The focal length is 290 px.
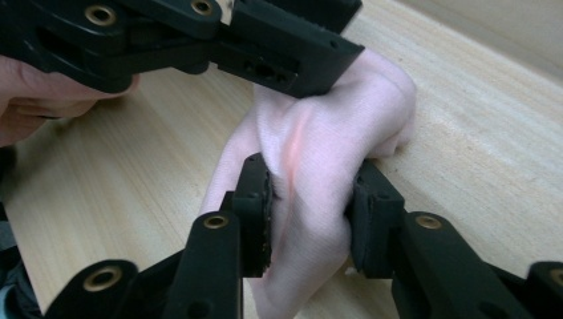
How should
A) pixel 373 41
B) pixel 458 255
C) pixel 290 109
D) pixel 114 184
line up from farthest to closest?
pixel 114 184 → pixel 373 41 → pixel 290 109 → pixel 458 255

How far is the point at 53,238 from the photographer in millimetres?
148

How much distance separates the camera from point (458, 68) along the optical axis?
11.1cm

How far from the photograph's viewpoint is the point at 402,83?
0.087m

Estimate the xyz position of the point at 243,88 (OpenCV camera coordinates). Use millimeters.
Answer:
(-18, -34, 137)

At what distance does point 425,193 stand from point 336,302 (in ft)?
0.167

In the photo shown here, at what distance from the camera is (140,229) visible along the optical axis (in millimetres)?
135

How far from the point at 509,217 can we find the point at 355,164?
0.205 ft

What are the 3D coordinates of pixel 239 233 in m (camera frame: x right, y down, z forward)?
(-0.009, 0.016, 0.061)

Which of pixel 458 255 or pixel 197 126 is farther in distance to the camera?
pixel 197 126

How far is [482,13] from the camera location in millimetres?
113

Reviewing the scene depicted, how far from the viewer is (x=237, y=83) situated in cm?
13.9

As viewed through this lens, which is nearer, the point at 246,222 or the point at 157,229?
the point at 246,222

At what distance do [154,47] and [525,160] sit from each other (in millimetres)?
121

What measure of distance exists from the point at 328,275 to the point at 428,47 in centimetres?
9.8

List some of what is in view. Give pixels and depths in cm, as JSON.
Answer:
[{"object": "pink cloth", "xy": [325, 133], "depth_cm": 7.7}]

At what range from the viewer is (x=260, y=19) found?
7.5cm

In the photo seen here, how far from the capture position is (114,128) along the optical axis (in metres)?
0.154
